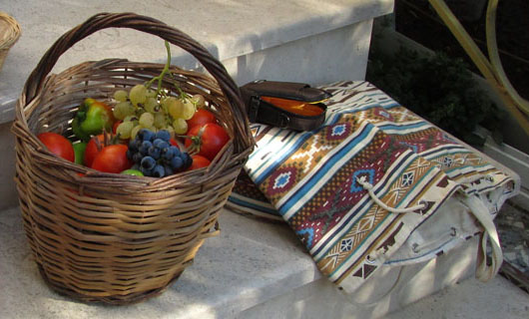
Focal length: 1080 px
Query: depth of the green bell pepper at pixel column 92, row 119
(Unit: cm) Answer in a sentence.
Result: From the lens, the green bell pepper at pixel column 92, row 119 is about 174 centimeters away.
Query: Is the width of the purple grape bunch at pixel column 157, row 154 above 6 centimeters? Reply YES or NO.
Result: YES
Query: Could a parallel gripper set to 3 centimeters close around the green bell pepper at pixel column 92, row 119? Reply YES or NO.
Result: NO
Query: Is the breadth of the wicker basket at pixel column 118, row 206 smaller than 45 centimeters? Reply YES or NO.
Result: YES
